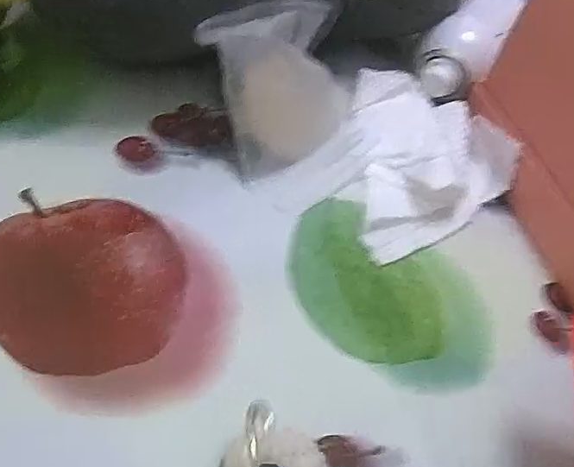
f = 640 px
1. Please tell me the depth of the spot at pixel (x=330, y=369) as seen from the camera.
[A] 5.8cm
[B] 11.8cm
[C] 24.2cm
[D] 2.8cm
C
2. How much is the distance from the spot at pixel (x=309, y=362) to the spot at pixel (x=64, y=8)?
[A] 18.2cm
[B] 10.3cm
A
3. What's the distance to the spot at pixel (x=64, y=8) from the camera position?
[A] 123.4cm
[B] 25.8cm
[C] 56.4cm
B
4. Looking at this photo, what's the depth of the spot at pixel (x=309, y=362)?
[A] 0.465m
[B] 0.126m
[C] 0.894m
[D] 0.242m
D
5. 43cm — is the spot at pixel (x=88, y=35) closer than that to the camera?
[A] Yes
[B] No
A
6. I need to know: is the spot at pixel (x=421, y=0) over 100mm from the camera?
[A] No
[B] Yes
B
